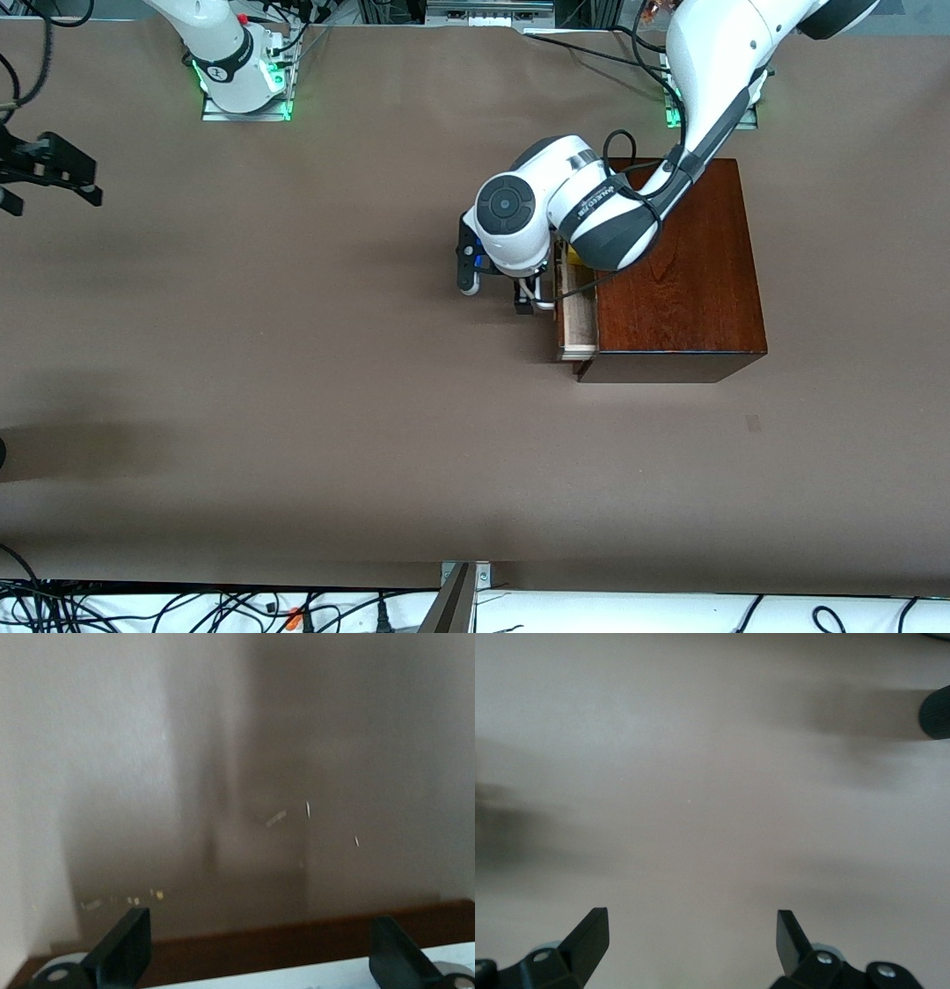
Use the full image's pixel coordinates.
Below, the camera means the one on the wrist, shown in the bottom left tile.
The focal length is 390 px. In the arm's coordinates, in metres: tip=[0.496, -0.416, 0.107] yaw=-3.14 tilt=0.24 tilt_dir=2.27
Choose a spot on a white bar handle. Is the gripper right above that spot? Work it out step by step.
White bar handle: at (296, 984)
Going straight down, the gripper lands at: (249, 820)
Offset right in the picture ≈ 0.008 m
Offset up in the picture ≈ -0.008 m
Picture right, in the arm's axes = (cos(yaw), sin(yaw)) = (cos(-3.14), sin(-3.14)) = (-1.000, -0.002)
Picture up, in the arm's axes = (-sin(yaw), cos(yaw)) = (0.002, -1.000)
Move = offset right · picture right + offset up · picture up = 0.008 · (-1.000, -0.002) + (-0.008) · (0.002, -1.000) = (-0.008, 0.008) m
Target = tip + move = (0.496, -0.416) + (-0.008, 0.008) = (0.488, -0.408) m
Length of the move = √((-0.008)² + 0.008²) = 0.011 m
Lined up (within 0.02 m)? 0.011 < 0.02, so yes
